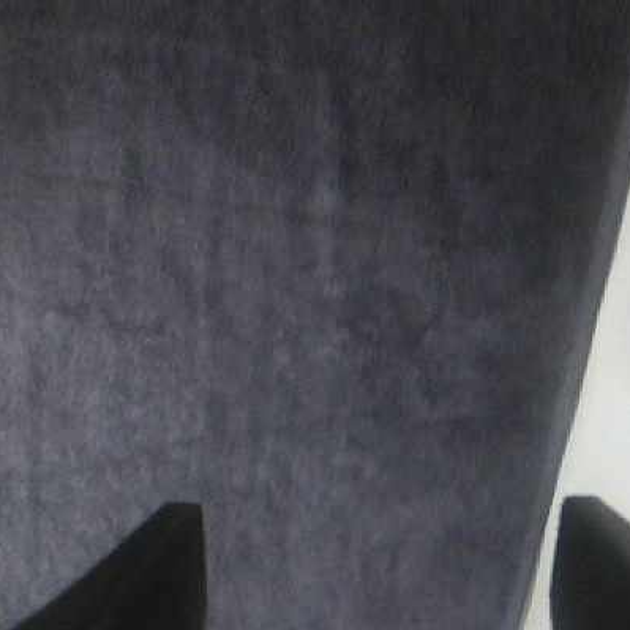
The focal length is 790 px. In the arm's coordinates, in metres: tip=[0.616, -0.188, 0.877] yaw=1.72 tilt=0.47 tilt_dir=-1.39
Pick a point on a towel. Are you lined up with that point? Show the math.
Towel: at (266, 285)
Spot straight below the gripper: (573, 307)
Offset right in the picture ≈ -0.104 m
Offset up in the picture ≈ -0.007 m (as if seen from straight overhead; perspective puts the point's pixel above the landing spot)
Picture right, in the arm's axes = (cos(yaw), sin(yaw)) = (cos(1.72), sin(1.72)) = (-0.149, 0.989)
Picture up, in the arm's axes = (-sin(yaw), cos(yaw)) = (-0.989, -0.149)
Move = offset right * picture right + offset up * picture up = -0.104 * (-0.149, 0.989) + (-0.007) * (-0.989, -0.149) = (0.022, -0.102) m
Goal = tip + move = (0.616, -0.188) + (0.022, -0.102) = (0.638, -0.290) m
Distance to move = sqrt(0.022^2 + (-0.102)^2) = 0.104 m
Lined up (within 0.02 m)? 0.104 >= 0.02, so no
